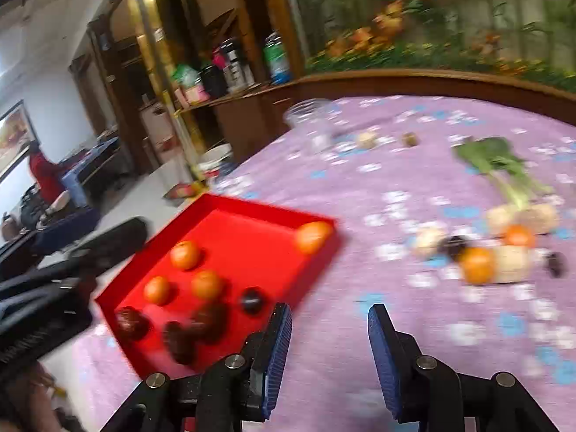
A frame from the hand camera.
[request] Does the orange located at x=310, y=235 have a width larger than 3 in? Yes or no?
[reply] No
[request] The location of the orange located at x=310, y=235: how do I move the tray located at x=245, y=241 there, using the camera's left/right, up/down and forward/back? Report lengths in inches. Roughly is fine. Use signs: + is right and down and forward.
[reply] 3, 0, -2
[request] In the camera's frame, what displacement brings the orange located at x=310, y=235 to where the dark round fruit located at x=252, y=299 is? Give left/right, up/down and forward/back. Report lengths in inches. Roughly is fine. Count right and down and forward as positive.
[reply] -2, 2, -1
